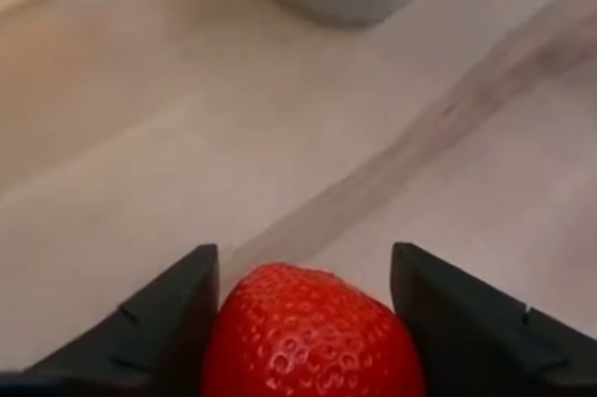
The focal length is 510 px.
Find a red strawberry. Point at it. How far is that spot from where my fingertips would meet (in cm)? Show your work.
Where the fingertips would meet: at (310, 263), depth ≈ 11.0 cm
Red strawberry: at (312, 380), depth ≈ 7.8 cm
Ahead = object depth - fingertip depth = 7.8 - 11.0 = -3.2 cm
Right of the fingertips ≈ -0.2 cm
Down from the fingertips ≈ 1.2 cm
Total distance = √(ahead² + right² + down²) = √((-3.2)² + (-0.2)² + 1.2²) = 3.4 cm
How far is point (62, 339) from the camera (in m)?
0.114
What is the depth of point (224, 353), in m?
0.085
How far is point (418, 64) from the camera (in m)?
0.166
